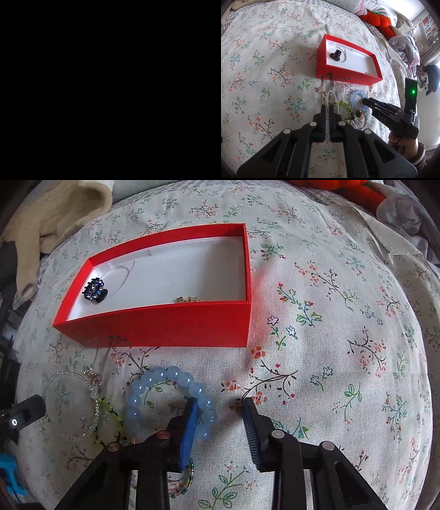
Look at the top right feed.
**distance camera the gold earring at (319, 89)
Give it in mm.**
184 mm

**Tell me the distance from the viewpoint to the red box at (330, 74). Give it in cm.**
17.5 cm

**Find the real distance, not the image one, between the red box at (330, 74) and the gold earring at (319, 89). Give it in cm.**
4.0 cm

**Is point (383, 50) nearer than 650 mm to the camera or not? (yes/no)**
yes

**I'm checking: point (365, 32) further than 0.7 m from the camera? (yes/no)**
no

